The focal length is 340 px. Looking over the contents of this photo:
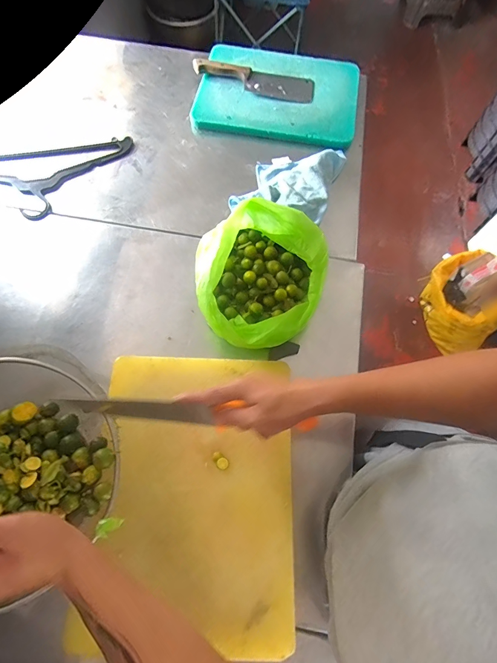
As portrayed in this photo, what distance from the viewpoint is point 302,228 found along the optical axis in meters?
0.616

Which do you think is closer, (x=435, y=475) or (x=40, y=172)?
(x=435, y=475)

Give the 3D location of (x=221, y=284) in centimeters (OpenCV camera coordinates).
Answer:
(-5.0, -8.7, 62.8)

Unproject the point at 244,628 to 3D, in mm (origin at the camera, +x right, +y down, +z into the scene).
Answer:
(-5, 392, 450)

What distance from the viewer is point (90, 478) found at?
45.6 centimetres

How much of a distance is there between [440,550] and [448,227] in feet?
6.132

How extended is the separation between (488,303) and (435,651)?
4.332ft

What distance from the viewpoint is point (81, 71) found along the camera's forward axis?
2.794ft

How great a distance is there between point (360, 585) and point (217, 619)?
0.248 meters

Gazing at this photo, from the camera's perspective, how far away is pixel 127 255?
2.233ft

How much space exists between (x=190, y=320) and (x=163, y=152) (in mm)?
435

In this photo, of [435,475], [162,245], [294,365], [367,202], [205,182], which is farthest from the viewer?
[367,202]

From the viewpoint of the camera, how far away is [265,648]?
44.3 centimetres

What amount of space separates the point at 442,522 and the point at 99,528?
1.326 feet

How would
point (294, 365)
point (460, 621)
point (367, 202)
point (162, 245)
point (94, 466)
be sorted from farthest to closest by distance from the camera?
1. point (367, 202)
2. point (162, 245)
3. point (294, 365)
4. point (94, 466)
5. point (460, 621)

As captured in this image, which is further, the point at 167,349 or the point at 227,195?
the point at 227,195

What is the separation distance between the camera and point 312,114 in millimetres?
819

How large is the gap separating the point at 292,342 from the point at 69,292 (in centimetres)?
43.3

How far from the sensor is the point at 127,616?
31.5 centimetres

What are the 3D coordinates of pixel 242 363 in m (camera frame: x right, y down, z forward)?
(-0.011, 0.055, 0.580)

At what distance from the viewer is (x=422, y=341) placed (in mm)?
1524

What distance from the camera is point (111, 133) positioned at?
799mm

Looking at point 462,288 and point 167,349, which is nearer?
point 167,349
